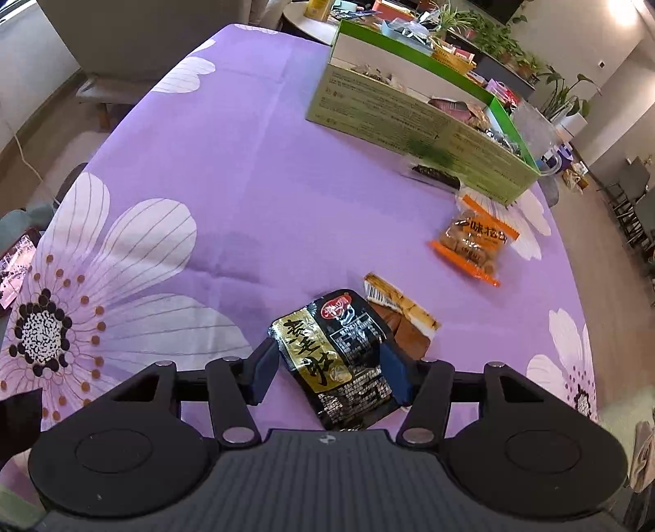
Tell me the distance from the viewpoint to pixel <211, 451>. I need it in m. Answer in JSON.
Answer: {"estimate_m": 0.054}
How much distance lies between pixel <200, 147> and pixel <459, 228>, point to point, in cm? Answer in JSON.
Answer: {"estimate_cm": 23.0}
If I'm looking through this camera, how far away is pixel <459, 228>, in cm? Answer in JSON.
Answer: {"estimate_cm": 25.3}
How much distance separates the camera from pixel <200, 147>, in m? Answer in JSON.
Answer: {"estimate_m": 0.215}
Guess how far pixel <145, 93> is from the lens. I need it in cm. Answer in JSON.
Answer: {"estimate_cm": 66.5}
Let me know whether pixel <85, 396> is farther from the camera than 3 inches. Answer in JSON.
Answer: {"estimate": true}
